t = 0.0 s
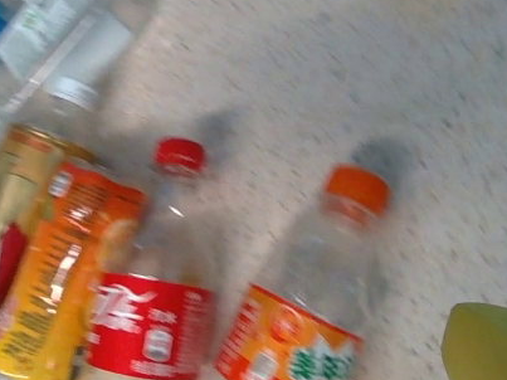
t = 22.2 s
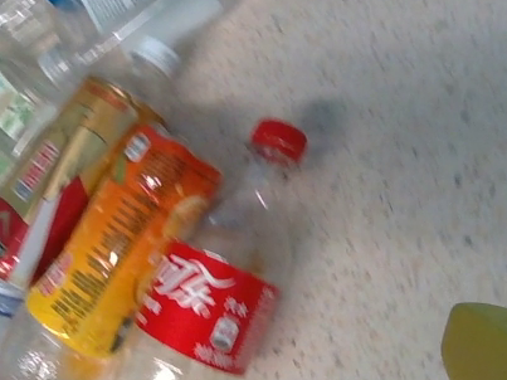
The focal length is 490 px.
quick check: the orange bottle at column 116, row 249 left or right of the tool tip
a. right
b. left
b
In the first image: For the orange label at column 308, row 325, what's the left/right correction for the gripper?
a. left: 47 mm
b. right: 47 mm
b
